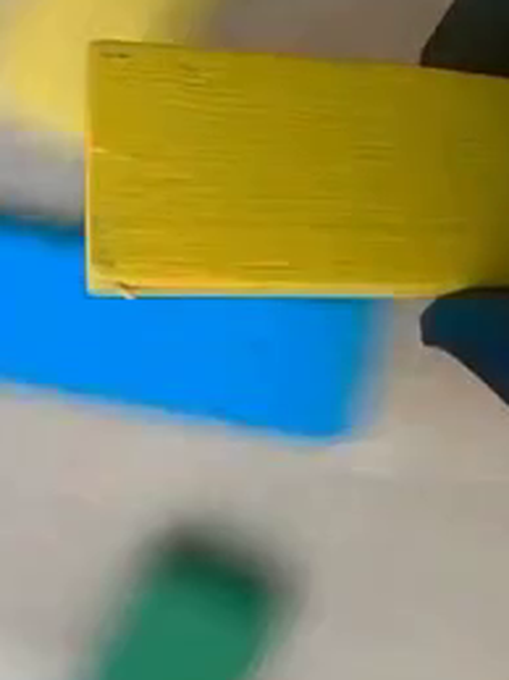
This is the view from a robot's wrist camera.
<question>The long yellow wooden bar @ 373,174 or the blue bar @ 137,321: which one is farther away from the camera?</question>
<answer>the blue bar</answer>
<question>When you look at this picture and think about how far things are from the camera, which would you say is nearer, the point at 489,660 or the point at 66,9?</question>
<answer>the point at 66,9</answer>
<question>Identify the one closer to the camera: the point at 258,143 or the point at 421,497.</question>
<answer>the point at 258,143</answer>
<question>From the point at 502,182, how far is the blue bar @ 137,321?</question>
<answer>64 millimetres</answer>
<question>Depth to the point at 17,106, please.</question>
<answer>129 millimetres</answer>
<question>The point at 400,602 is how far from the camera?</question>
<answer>153 millimetres</answer>
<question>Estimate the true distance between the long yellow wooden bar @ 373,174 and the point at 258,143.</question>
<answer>13 millimetres</answer>
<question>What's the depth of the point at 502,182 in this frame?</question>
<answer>90 millimetres</answer>
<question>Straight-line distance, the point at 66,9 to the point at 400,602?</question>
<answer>113 millimetres</answer>
